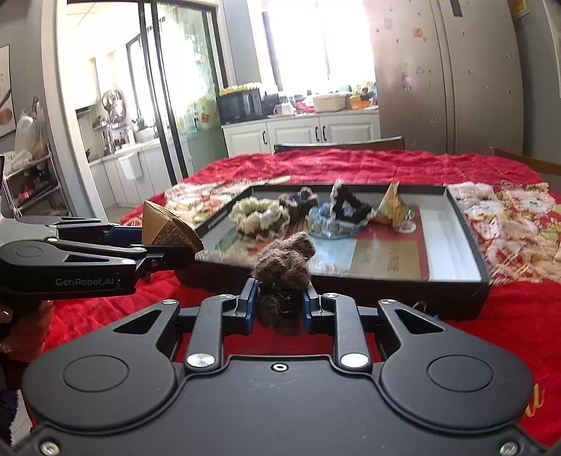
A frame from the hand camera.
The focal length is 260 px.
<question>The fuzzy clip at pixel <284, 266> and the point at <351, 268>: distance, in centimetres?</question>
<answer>about 15.8 cm</answer>
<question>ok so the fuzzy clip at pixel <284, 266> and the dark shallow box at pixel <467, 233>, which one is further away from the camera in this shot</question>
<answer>the dark shallow box</answer>
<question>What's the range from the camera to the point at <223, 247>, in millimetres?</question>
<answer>about 342 mm</answer>
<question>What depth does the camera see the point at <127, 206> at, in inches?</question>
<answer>about 129.0 in</answer>
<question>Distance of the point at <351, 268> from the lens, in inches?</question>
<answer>about 10.2 in</answer>
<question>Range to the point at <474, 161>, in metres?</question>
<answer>about 0.500 m</answer>
